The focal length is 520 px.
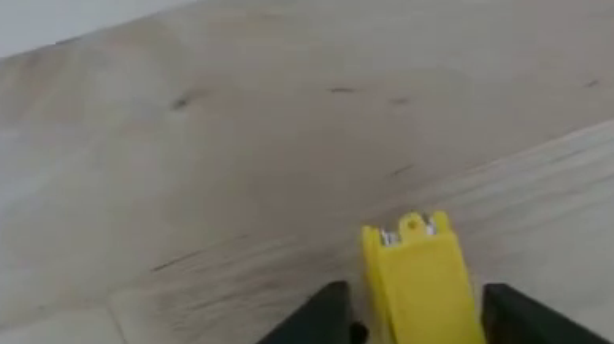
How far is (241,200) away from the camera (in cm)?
10.2

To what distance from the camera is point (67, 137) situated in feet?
0.322

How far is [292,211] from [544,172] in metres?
0.055

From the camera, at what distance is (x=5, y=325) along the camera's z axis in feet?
0.330

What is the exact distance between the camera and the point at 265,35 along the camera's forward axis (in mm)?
99

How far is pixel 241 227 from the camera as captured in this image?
102 mm

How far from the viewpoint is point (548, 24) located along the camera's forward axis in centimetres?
10.3

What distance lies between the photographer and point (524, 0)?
103 millimetres

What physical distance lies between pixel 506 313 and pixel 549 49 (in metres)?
0.056

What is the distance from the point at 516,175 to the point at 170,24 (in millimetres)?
75

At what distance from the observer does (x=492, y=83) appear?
0.340ft

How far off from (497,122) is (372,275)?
0.135ft

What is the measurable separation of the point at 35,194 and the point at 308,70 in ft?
0.180

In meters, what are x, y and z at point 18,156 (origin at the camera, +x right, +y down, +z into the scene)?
(-0.051, -0.003, 0.098)

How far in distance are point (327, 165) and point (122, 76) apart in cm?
4.1

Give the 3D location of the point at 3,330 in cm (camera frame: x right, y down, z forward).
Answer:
(-5.6, 3.0, 10.0)

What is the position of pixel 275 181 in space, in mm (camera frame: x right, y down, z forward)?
(-6, 2, 102)

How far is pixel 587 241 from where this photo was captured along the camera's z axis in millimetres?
109
